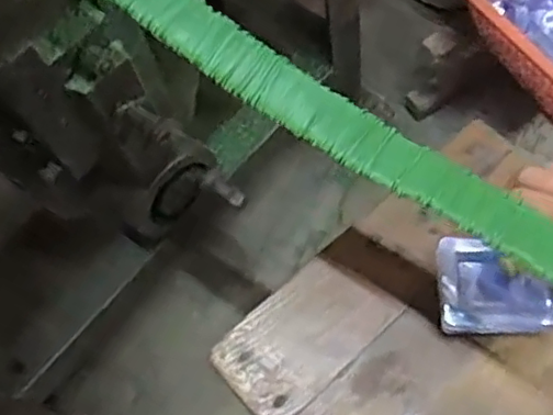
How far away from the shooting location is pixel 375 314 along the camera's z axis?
0.533m

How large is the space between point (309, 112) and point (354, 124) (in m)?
0.028

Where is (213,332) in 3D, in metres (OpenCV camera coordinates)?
(-0.090, 0.181, 0.988)

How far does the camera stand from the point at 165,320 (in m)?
0.967

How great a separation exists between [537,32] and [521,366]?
473 mm

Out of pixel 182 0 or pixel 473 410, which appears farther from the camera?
pixel 473 410

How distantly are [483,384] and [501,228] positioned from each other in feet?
0.620

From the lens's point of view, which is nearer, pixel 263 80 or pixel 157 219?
pixel 263 80

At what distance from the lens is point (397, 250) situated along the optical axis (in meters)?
0.554

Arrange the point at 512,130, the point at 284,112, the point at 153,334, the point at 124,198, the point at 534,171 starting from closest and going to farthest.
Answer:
the point at 284,112, the point at 534,171, the point at 124,198, the point at 153,334, the point at 512,130

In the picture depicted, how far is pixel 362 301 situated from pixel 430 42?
55.1 cm

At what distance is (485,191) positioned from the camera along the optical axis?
37.2 cm

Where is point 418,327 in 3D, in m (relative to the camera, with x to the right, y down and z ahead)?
(0.113, 0.096, 0.525)

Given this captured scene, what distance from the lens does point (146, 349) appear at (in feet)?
3.284

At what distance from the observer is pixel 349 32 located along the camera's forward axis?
3.060 ft

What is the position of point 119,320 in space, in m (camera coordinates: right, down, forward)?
(-0.217, 0.156, 0.955)

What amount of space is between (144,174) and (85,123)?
0.373 feet

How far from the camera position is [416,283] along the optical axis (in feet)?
1.774

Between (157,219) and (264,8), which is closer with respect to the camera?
(157,219)

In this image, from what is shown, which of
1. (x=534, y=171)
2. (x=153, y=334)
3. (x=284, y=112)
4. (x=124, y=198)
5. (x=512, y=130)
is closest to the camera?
(x=284, y=112)

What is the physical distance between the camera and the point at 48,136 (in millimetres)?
608

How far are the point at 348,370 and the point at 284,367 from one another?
4.9 cm

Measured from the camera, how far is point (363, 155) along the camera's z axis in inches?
15.24
